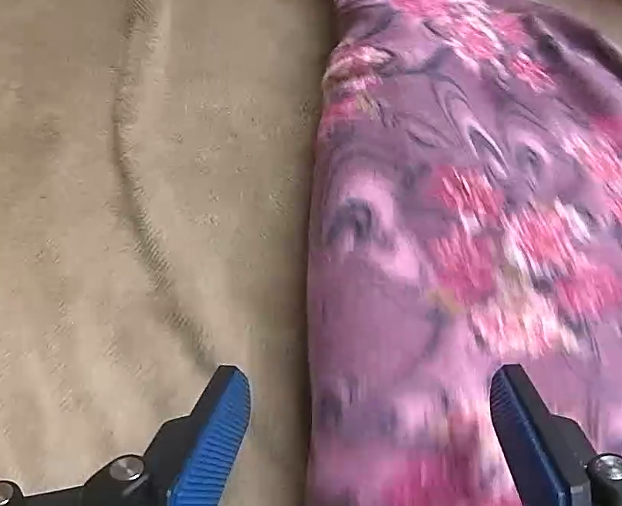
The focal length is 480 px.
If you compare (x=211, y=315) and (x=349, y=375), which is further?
(x=211, y=315)

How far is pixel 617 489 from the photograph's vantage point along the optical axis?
0.059 metres

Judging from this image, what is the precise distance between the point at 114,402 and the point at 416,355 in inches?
3.69

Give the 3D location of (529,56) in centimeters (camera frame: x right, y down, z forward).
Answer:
(9.3, -8.7, 17.8)

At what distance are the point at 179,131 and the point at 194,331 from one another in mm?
76

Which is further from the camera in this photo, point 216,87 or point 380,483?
point 216,87

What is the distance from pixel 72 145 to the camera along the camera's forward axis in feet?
0.542

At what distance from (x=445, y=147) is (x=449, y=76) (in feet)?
0.104

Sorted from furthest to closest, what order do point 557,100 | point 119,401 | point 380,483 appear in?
point 557,100, point 119,401, point 380,483

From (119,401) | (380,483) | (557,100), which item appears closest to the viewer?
(380,483)

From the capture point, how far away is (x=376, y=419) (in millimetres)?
114

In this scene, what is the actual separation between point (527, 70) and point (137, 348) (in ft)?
0.599

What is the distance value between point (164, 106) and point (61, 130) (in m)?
0.044

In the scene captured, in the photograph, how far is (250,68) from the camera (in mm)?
187

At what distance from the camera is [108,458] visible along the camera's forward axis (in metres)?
0.129

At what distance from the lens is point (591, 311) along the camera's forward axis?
13.4cm

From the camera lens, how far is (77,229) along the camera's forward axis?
0.154m

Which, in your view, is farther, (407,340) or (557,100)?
(557,100)

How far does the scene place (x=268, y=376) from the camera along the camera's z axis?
145 millimetres

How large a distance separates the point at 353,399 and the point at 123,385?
0.074 m

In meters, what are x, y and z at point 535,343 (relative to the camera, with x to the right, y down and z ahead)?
(0.066, 0.027, 0.127)

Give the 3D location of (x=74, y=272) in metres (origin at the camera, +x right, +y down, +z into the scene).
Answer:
(-0.082, 0.007, 0.148)

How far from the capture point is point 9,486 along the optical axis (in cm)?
7.0
